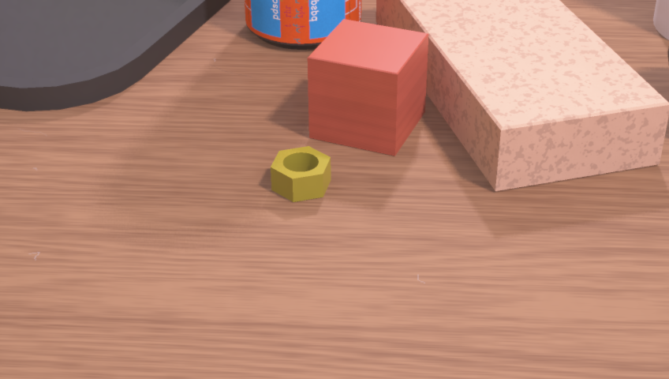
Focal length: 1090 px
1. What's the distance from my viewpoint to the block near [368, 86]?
Somewhere near 0.399 metres.
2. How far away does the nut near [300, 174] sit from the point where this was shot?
0.383 metres.
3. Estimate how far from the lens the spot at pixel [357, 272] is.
0.354 metres.
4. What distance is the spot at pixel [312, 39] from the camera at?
About 0.478 metres.
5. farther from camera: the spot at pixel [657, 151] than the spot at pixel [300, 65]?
No
